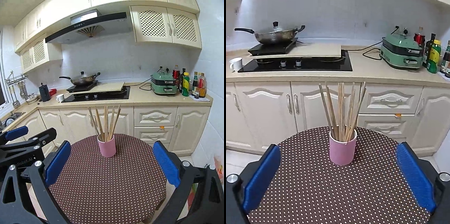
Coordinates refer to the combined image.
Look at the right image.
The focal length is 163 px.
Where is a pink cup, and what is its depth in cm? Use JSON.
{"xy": [343, 150], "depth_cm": 44.1}
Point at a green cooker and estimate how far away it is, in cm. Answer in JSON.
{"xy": [402, 54], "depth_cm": 92.1}
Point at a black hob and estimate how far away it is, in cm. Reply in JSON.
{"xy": [295, 65], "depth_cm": 94.7}
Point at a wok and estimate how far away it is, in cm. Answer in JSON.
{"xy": [277, 34], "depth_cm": 90.3}
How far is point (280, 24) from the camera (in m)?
1.188
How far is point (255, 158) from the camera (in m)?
1.226
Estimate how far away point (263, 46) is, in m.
0.957
